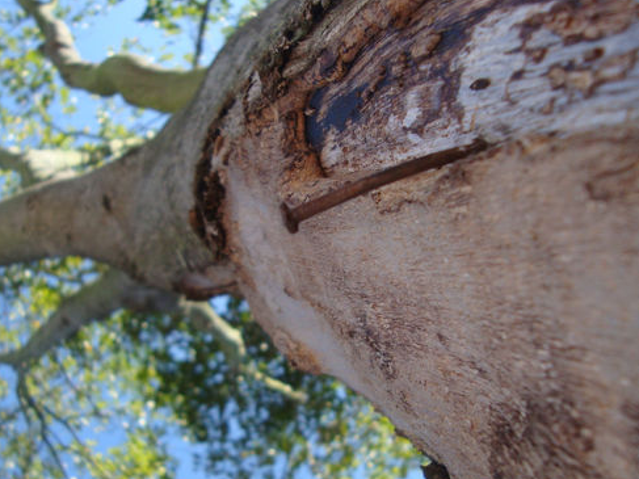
Please report the distance between the lens and the rusty nail. Report lengths in inches. around 7.8 inches
